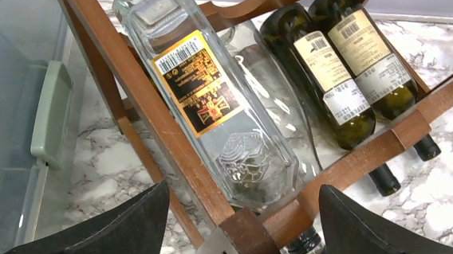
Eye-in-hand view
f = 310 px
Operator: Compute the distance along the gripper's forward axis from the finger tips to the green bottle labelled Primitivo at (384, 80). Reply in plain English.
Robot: 28 centimeters more.
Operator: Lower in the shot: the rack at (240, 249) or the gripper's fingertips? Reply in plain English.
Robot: In the shot, the rack at (240, 249) appears lower than the gripper's fingertips.
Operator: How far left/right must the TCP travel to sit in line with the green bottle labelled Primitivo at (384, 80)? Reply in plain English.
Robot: 19 centimeters to the right, roughly.
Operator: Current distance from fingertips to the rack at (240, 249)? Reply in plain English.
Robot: 3 centimeters from the fingertips.
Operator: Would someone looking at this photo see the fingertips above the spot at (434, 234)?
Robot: Yes.
